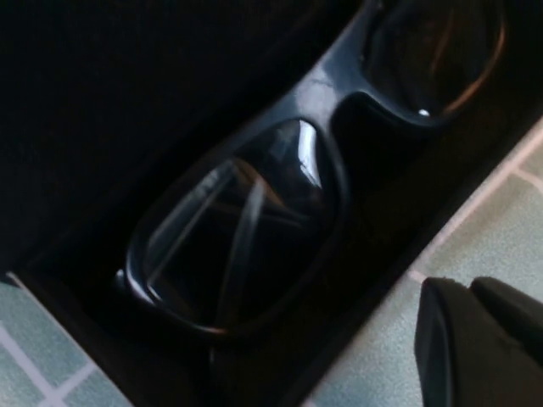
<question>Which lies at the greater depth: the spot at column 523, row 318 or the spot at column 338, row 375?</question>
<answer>spot at column 338, row 375</answer>
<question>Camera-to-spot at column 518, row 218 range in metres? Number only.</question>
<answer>0.15</answer>
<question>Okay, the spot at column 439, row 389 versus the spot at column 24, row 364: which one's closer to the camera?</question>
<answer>spot at column 439, row 389</answer>
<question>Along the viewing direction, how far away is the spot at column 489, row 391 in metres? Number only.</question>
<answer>0.07</answer>
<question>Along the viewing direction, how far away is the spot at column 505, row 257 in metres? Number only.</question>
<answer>0.15</answer>
